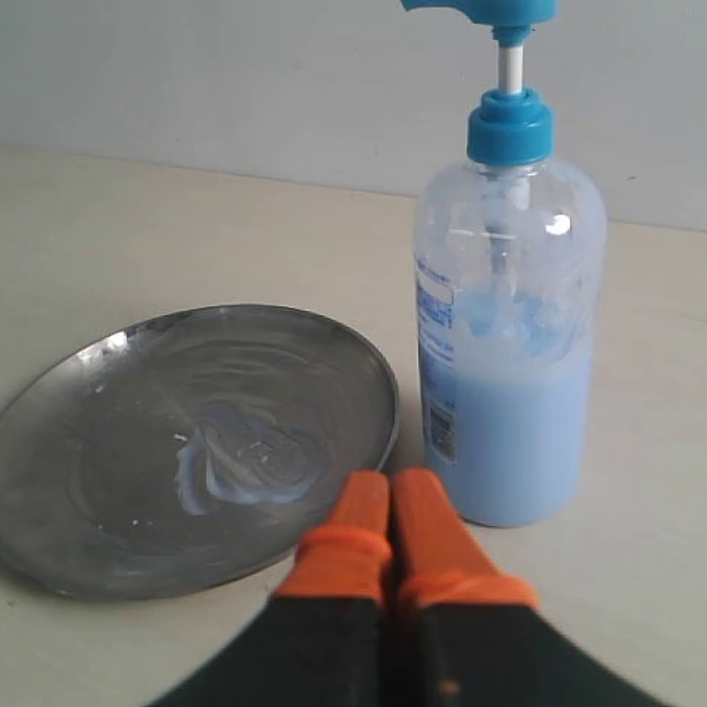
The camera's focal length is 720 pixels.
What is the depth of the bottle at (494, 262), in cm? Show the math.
Actual size ≈ 8.6 cm
Edges: (414, 266), (605, 257)
Size in the image = sqrt((605 - 414)^2 + (266 - 257)^2) = 191 px
Distance = focal length * actual size / size in the image = 720 * 8.6 / 191 = 32.4 cm
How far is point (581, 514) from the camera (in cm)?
39.6
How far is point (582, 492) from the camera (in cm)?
40.8
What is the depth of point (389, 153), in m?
0.739
